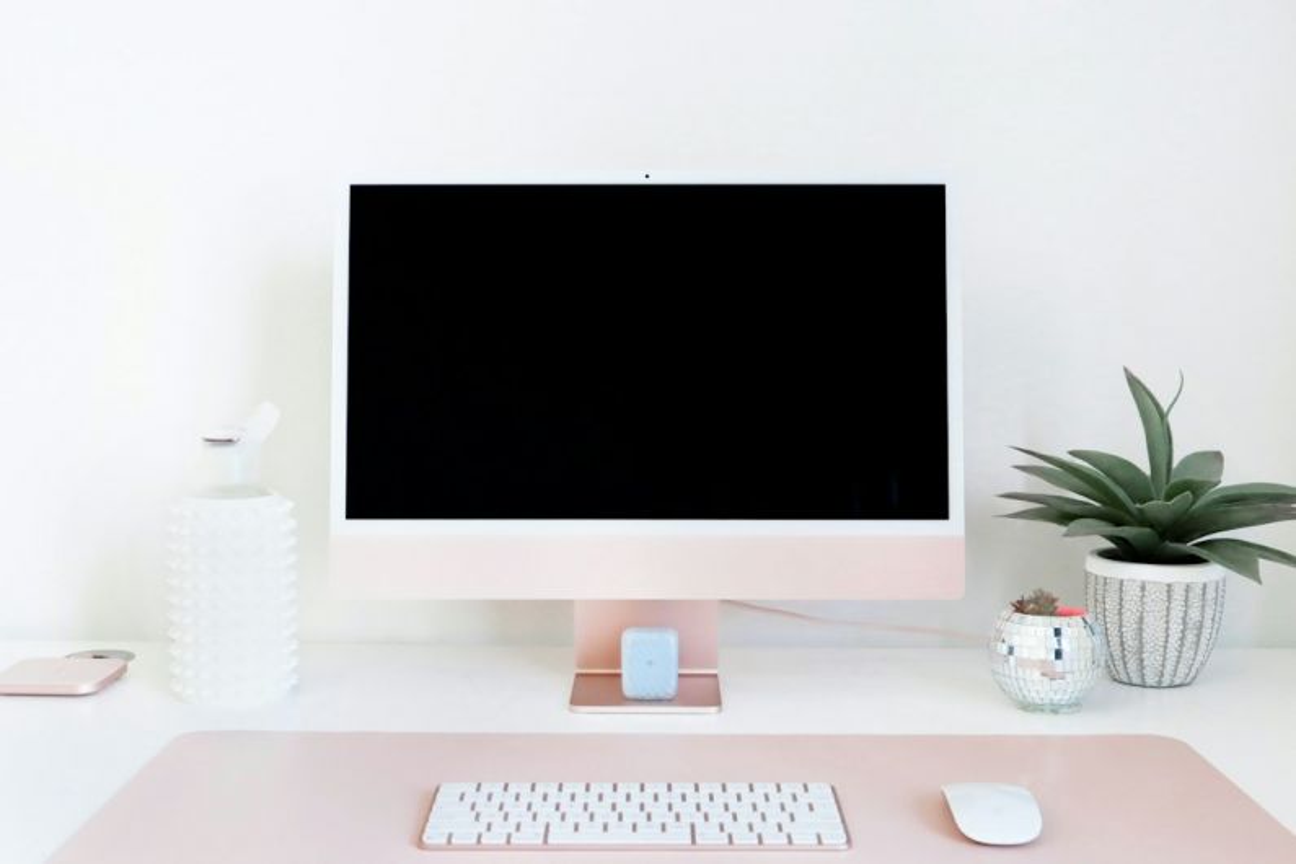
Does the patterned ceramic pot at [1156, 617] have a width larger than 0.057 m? yes
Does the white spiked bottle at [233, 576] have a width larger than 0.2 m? no
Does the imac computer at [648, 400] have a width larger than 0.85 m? no
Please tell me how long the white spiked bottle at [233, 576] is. It measures roughly 256 mm.
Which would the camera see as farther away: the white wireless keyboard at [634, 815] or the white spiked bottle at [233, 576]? It would be the white spiked bottle.
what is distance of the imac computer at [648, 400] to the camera Roughly 1582 mm from the viewpoint.
